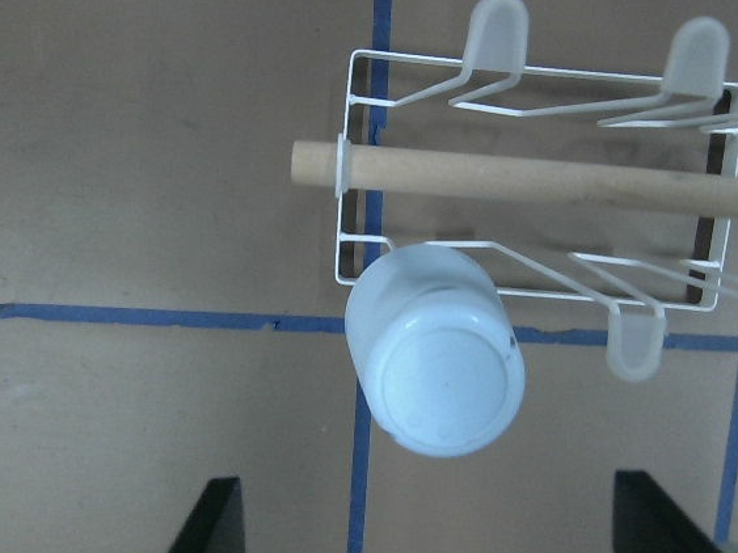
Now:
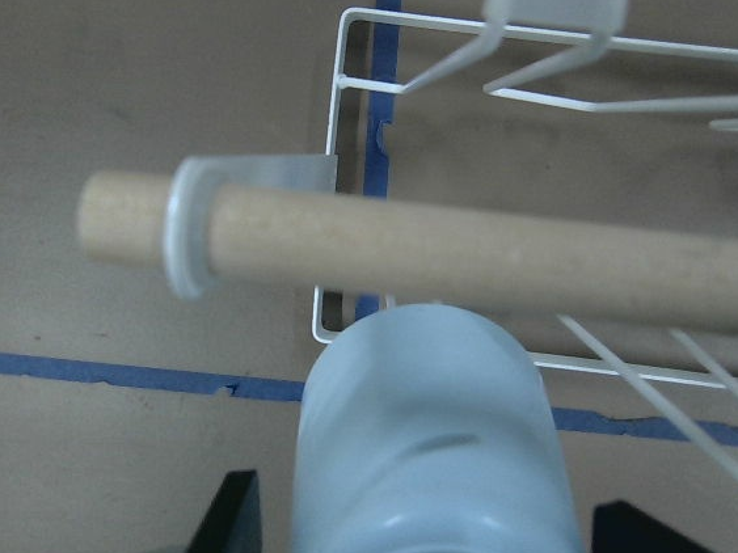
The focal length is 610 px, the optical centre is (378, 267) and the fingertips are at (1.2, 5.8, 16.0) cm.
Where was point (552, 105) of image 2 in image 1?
[494, 112]
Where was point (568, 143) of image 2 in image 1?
[506, 139]
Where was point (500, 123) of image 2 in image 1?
[460, 127]
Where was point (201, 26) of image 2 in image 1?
[248, 63]
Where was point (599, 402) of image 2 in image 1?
[537, 321]
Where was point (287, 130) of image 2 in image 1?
[313, 133]
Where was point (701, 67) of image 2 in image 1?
[589, 84]
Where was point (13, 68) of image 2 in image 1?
[109, 95]
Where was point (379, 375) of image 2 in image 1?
[403, 271]
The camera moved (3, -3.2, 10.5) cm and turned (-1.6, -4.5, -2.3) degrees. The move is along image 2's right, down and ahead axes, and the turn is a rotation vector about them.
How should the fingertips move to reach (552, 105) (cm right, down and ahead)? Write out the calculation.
Same point in image 1: (494, 112)
Lens distortion: small
Without the rotation = (494, 112) rotated by (1.6, 4.5, 2.3) degrees = (552, 97)
Parallax in y = 97 - 105 = -8 px, too small to triangulate
Depth: about 24.3 cm
Right of the camera = (x - centre x) * depth / focal length = (552 - 378) * 24.3 / 610 = 6.9 cm
Down from the camera = (y - centre y) * depth / focal length = (105 - 267) * 24.3 / 610 = -6.5 cm
Offset = (right, down, depth) - fingertips = (6.9, -6.5, 24.3) - (1.2, 5.8, 16.0) = (5.7, -12.3, 8.3) cm
Would closing now pinch that exact spot? no
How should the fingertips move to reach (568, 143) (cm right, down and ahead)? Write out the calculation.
Same point in image 1: (506, 139)
Lens distortion: small
Without the rotation = (506, 139) rotated by (1.6, 4.5, 2.3) degrees = (563, 125)
Parallax in y = 125 - 143 = -18 px
Pixels from centre = 125 - 267 = -142 px
Depth = (focal length * move down - pixels from centre * move ahead) / parallax = (610 * (-3.2) - (-142) * 10.5) / (-18) = (-1952 - (-1491)) / (-18) = -461 / (-18) = 25.6 cm
Right of the camera = (x - centre x) * depth / focal length = (568 - 378) * 25.6 / 610 = 8.0 cm
Down from the camera = (y - centre y) * depth / focal length = (143 - 267) * 25.6 / 610 = -5.2 cm
Offset = (right, down, depth) - fingertips = (8.0, -5.2, 25.6) - (1.2, 5.8, 16.0) = (6.8, -11.0, 9.6) cm
Would closing now pinch that exact spot? no
